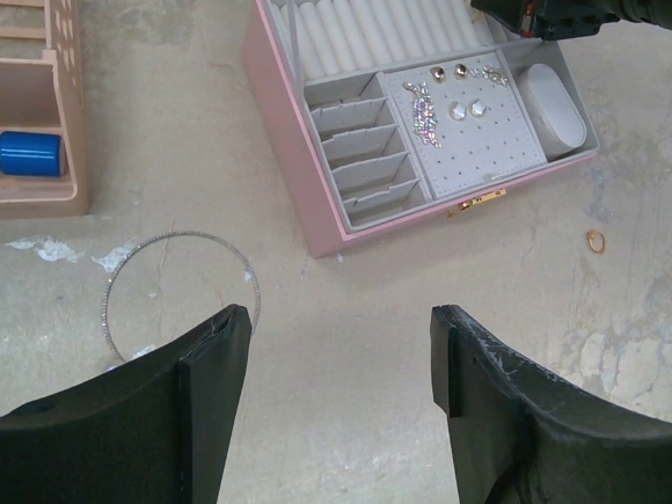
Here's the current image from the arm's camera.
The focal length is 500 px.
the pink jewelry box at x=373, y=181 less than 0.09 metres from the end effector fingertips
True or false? false
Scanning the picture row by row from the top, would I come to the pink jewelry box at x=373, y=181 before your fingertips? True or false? true
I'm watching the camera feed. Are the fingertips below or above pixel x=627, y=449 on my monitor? above
